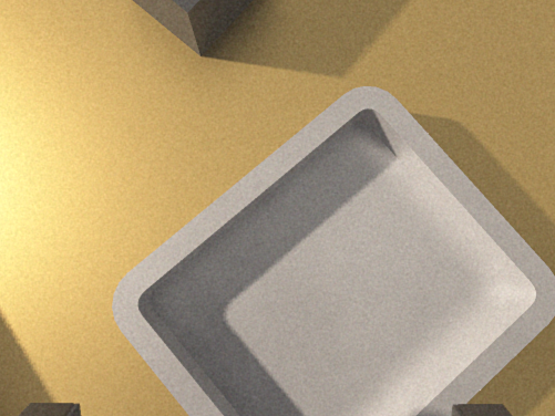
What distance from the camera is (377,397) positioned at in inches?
5.75

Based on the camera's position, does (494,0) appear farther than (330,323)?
Yes

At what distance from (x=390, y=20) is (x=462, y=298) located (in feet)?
0.36

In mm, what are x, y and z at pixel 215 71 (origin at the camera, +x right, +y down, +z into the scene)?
(-24, -52, 161)

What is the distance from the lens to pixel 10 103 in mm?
157

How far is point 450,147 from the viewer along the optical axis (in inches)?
6.33

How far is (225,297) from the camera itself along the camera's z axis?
148mm

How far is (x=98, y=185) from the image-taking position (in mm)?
155

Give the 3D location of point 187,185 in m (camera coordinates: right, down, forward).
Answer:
(-0.033, -0.008, 0.156)

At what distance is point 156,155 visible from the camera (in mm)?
157

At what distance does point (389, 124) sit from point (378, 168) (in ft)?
0.06

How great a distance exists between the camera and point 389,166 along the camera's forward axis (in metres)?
0.16

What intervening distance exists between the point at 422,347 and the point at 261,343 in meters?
0.06

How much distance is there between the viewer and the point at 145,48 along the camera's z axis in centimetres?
16.1

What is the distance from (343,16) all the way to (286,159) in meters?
0.07
